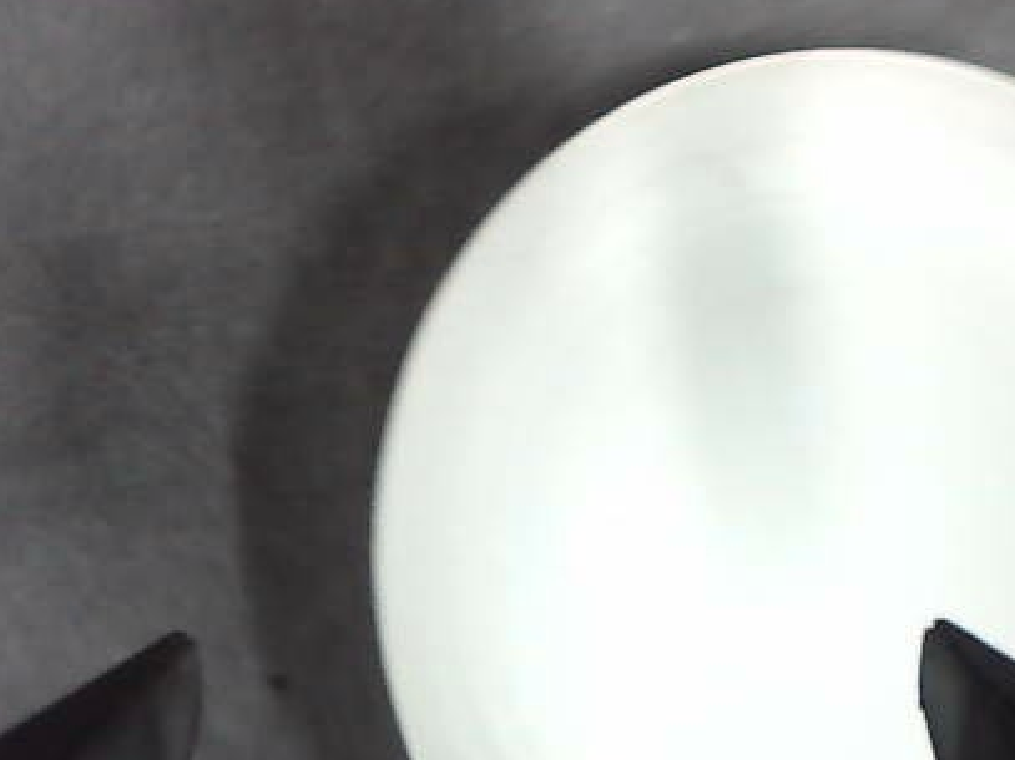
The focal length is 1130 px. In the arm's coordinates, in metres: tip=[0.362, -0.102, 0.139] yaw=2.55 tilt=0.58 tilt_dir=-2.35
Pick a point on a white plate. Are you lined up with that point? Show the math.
White plate: pixel (849, 347)
Where the gripper would land: (507, 644)
Gap right in the image ≈ 0.076 m
Gap up in the image ≈ 0.064 m
Image right, in the arm's axes = (cos(yaw), sin(yaw)) = (cos(2.55), sin(2.55)) = (-0.830, 0.558)
Image up, in the arm's axes = (-sin(yaw), cos(yaw)) = (-0.558, -0.830)
Move = gap right × image right + gap up × image up = 0.076 × (-0.830, 0.558) + 0.064 × (-0.558, -0.830) = (-0.099, -0.011) m
Target = tip + move = (0.362, -0.102) + (-0.099, -0.011) = (0.263, -0.113) m
Length of the move = √((-0.099)² + (-0.011)²) = 0.100 m
Lined up (within 0.02 m)? 0.100 ≥ 0.02, so no
